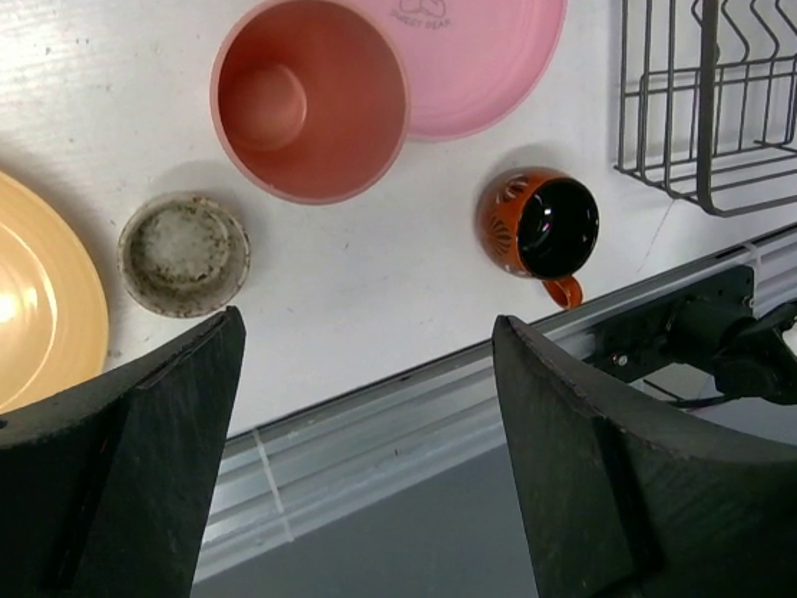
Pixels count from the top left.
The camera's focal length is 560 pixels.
If the gripper must move toward the red-brown mug, should it shift right or left in this view?

right

Would the horizontal pixel coordinate of the centre be smaller than that of the red-brown mug?

yes

From which side should air be blown at the pale orange plate at pixel x=20, y=310 to move it toward the photo's middle, right or left?

left

